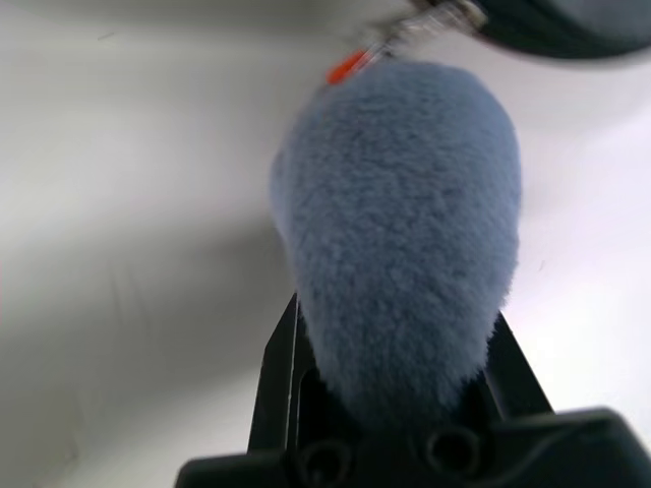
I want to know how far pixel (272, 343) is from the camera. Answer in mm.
74 millimetres

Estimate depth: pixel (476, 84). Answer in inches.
2.6 inches

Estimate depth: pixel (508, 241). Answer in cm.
6.0 centimetres

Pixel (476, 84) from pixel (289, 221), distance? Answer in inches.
1.5 inches

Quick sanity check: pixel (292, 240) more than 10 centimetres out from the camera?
no

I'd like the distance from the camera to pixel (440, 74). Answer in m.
0.065 metres

